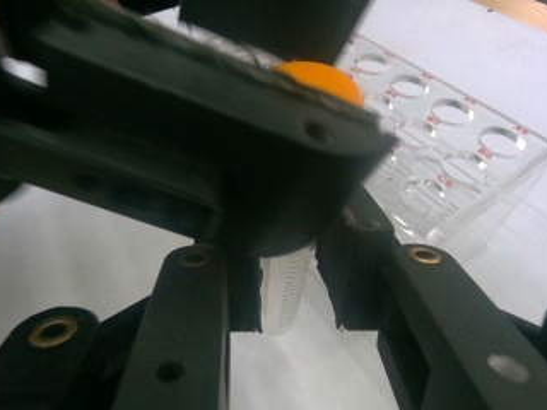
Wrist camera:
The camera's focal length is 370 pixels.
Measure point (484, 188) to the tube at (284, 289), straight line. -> About 8.4 cm
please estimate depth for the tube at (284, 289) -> About 10.2 cm
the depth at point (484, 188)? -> About 13.4 cm
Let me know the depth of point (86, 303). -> About 18.0 cm
